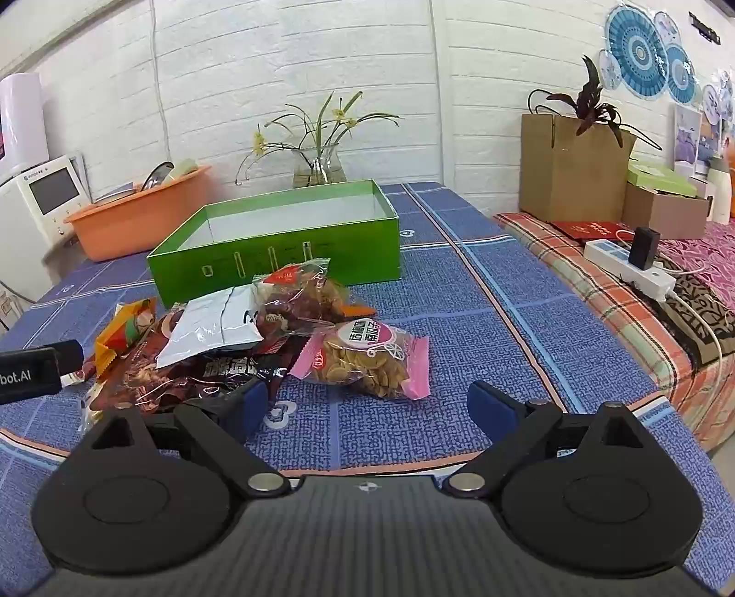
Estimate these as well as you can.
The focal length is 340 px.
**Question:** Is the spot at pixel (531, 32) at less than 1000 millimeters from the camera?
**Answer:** yep

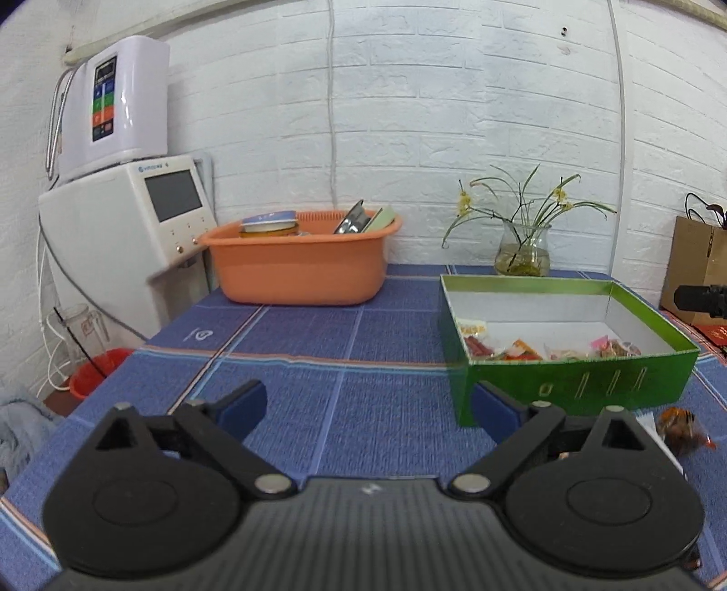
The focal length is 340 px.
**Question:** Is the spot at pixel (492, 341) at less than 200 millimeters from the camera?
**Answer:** nope

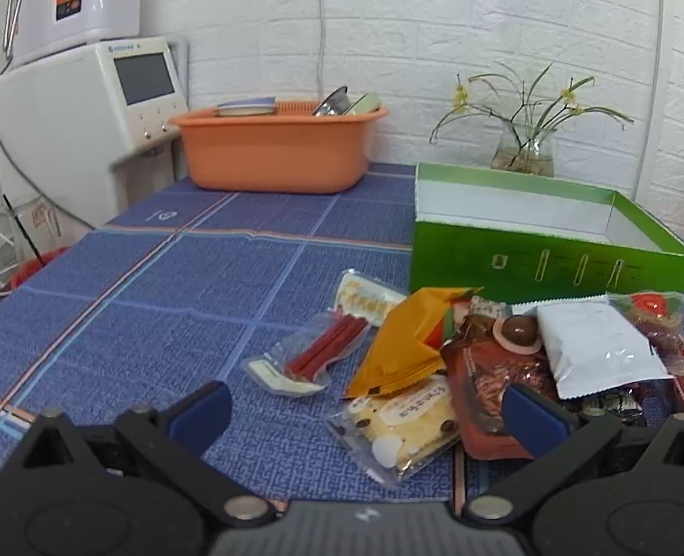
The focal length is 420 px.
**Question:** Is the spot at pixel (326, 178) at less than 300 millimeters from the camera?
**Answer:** nope

